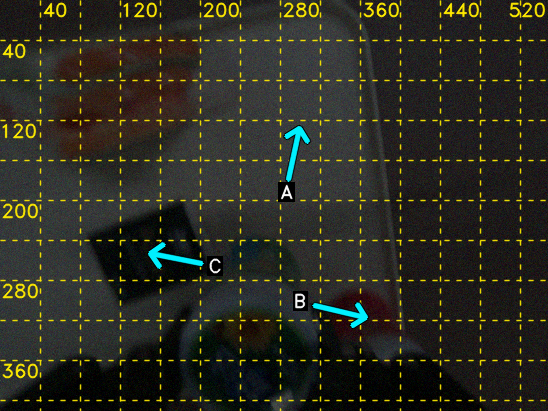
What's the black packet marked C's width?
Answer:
7.5 cm.
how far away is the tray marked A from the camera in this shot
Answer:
23.0 cm.
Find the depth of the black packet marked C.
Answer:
22.8 cm.
